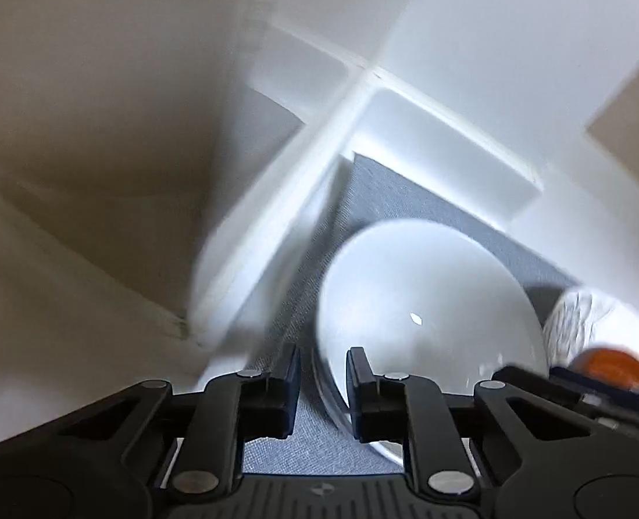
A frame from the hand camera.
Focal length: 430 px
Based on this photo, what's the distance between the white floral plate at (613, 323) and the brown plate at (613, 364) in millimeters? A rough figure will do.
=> About 30 millimeters.
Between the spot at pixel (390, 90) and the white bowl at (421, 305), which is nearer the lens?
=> The white bowl at (421, 305).
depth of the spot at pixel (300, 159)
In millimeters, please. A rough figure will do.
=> About 195 millimeters.
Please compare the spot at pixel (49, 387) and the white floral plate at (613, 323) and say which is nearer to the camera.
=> The spot at pixel (49, 387).
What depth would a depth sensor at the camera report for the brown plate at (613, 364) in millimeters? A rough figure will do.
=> About 259 millimeters.
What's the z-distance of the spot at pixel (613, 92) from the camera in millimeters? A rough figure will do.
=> About 214 millimeters.
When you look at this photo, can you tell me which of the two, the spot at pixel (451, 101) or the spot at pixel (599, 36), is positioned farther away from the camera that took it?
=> The spot at pixel (451, 101).
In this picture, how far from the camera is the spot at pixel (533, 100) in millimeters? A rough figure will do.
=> About 242 millimeters.
